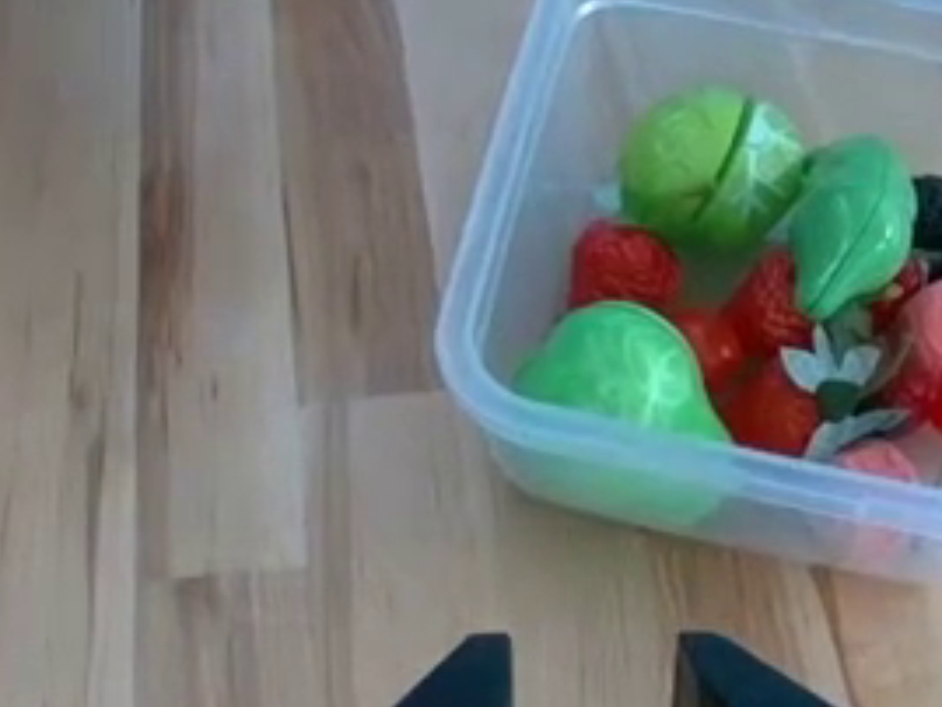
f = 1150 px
Query: Suppose the image is cut in two down the middle and only the left piece is saved. Is the toy produce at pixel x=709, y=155 in the saved piece?
Result: no
Query: To slide the strawberry at pixel x=625, y=260 to the horizontal centre of the photo, which way should it move, right or left?
Result: left
